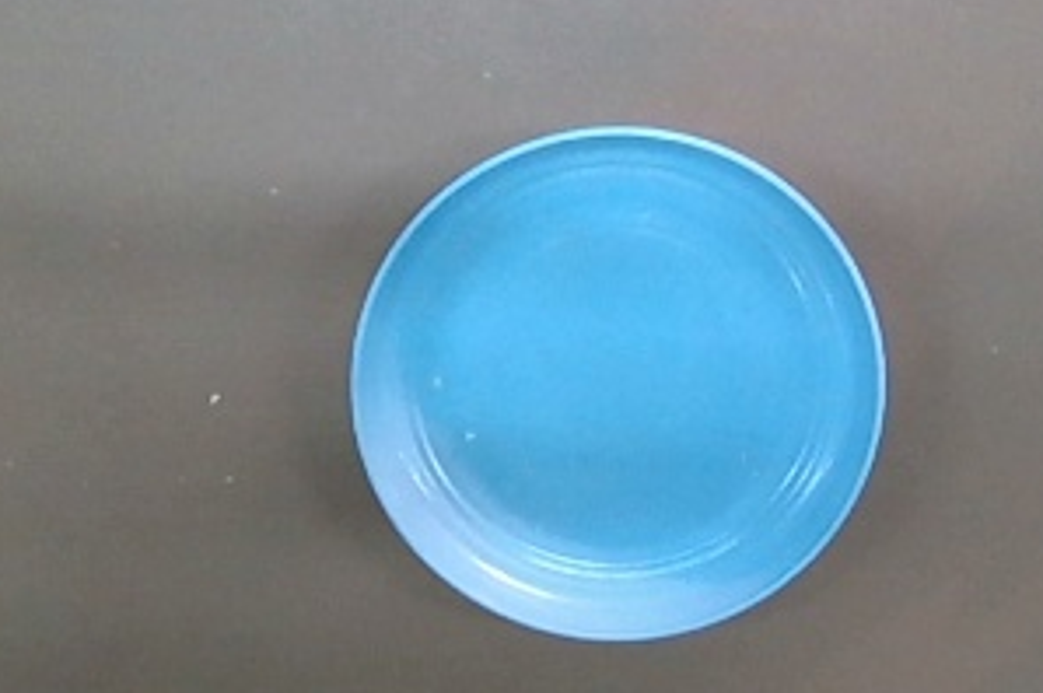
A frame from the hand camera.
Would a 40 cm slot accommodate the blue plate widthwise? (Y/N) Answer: Y
